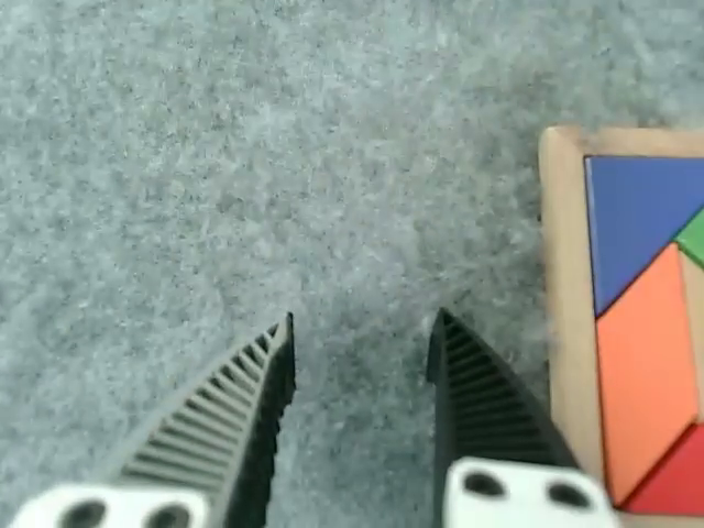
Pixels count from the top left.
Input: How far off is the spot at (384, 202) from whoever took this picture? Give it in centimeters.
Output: Approx. 15.8 cm.
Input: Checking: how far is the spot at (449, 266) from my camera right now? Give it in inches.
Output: Approx. 6.0 in.
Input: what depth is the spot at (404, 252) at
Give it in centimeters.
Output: Approx. 15.4 cm.
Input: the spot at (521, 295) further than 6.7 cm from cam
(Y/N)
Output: Y.
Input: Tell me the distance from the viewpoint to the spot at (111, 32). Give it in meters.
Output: Approx. 0.172 m.
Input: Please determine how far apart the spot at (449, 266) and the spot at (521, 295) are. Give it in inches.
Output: Approx. 0.9 in.
